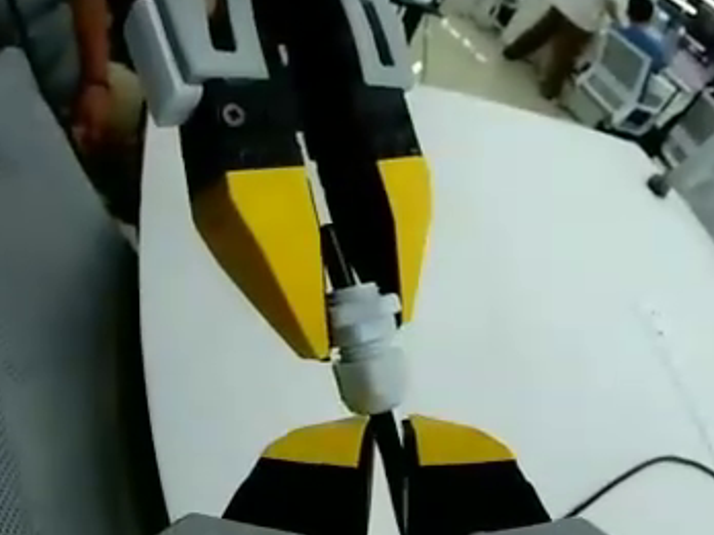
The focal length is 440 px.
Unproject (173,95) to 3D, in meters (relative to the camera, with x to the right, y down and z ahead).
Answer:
(-0.042, -0.037, 0.086)

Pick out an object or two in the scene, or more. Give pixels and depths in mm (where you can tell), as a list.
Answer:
- gland (370, 349): 110 mm
- black cable (394, 462)

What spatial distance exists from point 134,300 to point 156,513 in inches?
6.57

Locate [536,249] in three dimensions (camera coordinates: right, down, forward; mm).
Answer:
(225, -19, 513)

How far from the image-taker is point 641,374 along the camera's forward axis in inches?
17.36

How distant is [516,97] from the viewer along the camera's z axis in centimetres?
290.1

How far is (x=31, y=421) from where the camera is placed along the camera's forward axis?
0.184 meters

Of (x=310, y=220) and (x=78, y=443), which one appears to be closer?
(x=310, y=220)

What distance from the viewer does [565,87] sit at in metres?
3.002

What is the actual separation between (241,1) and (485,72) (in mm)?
3381

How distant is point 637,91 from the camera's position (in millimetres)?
2137

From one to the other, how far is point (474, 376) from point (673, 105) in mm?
3551

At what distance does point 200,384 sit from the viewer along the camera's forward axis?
0.902 ft

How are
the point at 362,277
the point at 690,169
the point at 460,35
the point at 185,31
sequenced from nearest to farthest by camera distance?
the point at 185,31
the point at 362,277
the point at 690,169
the point at 460,35

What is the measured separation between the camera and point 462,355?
372 mm

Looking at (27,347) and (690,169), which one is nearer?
(27,347)

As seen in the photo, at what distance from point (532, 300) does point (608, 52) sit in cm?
268.8

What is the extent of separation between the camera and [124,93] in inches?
26.79
